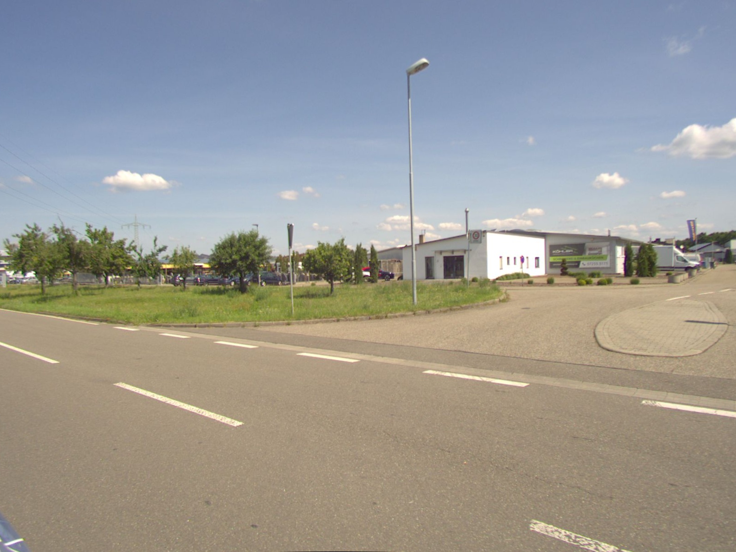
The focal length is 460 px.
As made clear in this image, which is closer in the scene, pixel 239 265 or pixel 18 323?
pixel 18 323

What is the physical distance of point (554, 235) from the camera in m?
58.1

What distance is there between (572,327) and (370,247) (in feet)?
115

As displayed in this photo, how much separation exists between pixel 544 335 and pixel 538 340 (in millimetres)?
716

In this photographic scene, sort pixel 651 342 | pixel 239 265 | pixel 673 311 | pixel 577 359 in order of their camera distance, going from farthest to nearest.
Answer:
1. pixel 239 265
2. pixel 673 311
3. pixel 651 342
4. pixel 577 359

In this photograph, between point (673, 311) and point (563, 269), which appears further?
point (563, 269)

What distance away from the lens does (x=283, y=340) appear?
37.5ft

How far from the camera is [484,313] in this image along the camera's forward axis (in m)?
14.9

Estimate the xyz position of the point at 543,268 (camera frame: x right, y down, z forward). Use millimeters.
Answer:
(21690, -901, 58437)

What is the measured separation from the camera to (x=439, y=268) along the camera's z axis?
156 ft

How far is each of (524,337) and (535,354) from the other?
6.10 feet

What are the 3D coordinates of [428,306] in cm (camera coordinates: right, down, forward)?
(210, 102, 1620)

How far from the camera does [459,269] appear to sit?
46.6 metres

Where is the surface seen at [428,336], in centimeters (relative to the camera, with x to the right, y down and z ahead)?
(143, 140, 1109)

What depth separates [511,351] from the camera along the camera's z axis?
8998 mm

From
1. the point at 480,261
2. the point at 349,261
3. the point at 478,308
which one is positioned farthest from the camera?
the point at 480,261

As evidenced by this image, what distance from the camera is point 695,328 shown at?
1054 cm

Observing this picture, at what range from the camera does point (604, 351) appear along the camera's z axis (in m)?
8.78

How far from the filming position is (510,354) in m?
8.67

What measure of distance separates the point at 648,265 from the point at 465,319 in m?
42.3

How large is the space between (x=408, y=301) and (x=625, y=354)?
11.0 metres

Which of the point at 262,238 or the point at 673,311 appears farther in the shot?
the point at 262,238

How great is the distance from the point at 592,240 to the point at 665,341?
50.8 metres
